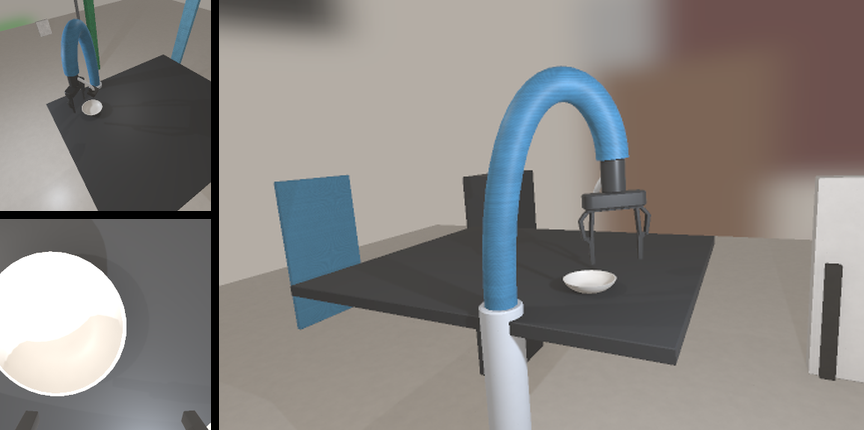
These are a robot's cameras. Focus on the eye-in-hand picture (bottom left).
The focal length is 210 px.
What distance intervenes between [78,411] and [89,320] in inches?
4.01

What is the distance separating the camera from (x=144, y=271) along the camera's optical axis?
0.592ft

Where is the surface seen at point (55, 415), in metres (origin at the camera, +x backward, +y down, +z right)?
(-0.212, 0.099, -0.056)

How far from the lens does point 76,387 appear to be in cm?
17.7

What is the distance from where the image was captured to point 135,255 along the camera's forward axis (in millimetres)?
177

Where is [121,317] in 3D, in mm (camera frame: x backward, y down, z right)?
(-162, -6, 12)

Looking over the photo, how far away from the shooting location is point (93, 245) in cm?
17.4

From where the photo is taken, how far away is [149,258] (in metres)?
0.178

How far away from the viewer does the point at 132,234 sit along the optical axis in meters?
0.173

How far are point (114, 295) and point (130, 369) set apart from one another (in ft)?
0.265

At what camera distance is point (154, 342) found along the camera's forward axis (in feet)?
0.642

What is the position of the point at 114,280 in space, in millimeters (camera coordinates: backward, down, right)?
(-181, -39, 8)

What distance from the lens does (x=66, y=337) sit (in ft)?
0.616

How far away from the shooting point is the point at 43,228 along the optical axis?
168 millimetres
